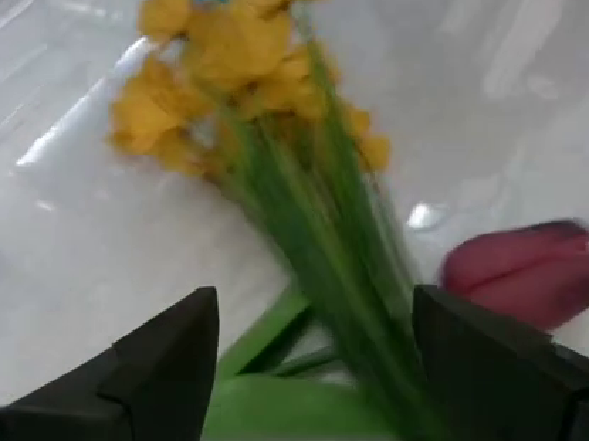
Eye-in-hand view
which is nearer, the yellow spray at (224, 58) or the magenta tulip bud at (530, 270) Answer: magenta tulip bud
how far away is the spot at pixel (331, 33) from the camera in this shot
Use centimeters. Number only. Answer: 24.6
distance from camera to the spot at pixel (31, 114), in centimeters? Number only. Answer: 23.9
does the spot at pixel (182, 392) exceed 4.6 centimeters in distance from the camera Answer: Yes.
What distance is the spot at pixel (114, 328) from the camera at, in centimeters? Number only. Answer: 16.8
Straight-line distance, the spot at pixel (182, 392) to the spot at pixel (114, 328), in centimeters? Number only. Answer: 10.3
